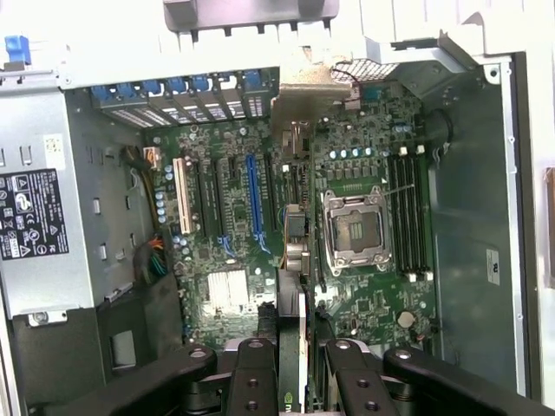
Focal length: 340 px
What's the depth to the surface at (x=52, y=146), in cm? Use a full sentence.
In camera coordinates, the surface at (x=52, y=146) has a depth of 25.0 centimeters.

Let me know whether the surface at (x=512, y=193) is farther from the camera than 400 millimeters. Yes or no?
No

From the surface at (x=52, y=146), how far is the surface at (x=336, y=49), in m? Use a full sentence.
The straight-line distance between the surface at (x=52, y=146) and the surface at (x=336, y=49) is 0.220 meters.

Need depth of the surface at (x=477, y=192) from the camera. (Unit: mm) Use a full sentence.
In this image, the depth of the surface at (x=477, y=192) is roughly 309 millimeters.

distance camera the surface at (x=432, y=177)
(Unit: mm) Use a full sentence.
Relative to the camera, the surface at (x=432, y=177) sits at a depth of 398 millimeters.

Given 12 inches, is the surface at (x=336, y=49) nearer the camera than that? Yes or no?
Yes

